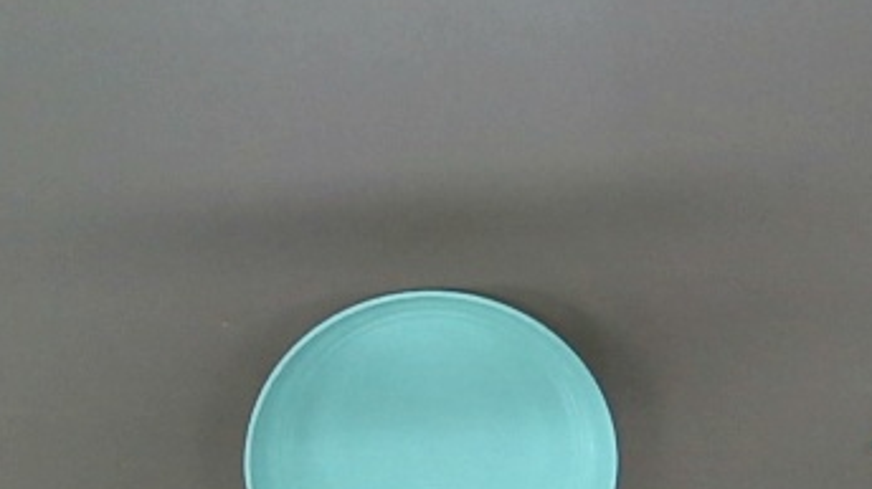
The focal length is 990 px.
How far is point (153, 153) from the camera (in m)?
0.51
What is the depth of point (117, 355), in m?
0.53
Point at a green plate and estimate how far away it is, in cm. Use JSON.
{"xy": [429, 439], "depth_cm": 54.3}
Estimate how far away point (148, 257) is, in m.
0.52
